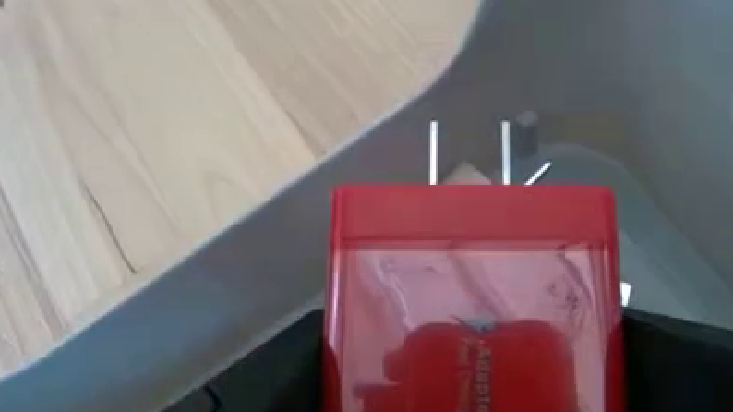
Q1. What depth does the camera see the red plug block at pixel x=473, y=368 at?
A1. 85 mm, roughly.

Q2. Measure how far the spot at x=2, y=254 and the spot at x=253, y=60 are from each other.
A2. Just about 105 mm.

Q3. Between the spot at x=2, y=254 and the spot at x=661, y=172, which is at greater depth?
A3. Probably the spot at x=2, y=254.

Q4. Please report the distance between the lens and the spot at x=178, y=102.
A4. That's 207 mm.

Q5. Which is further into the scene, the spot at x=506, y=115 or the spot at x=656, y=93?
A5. Looks like the spot at x=506, y=115.

